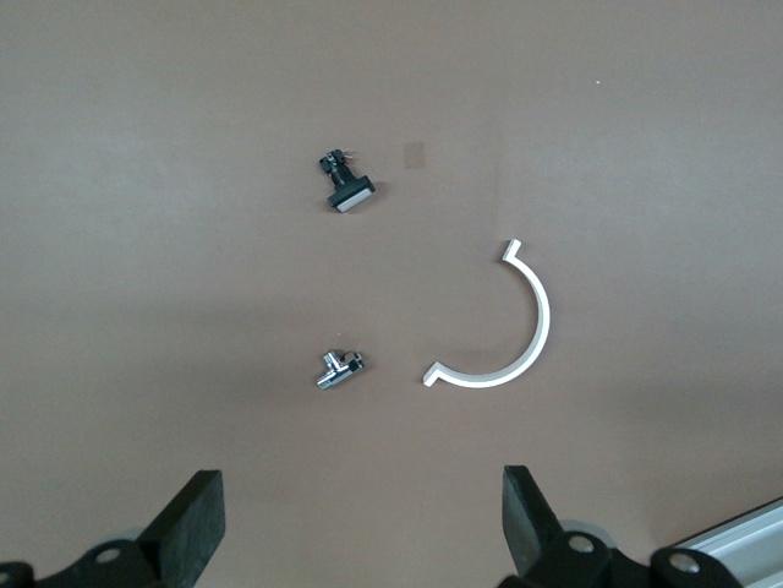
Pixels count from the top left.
The axial distance from the jaws to the white curved strip is 38.4 cm.
To center on the white curved strip, the arm must translate right.
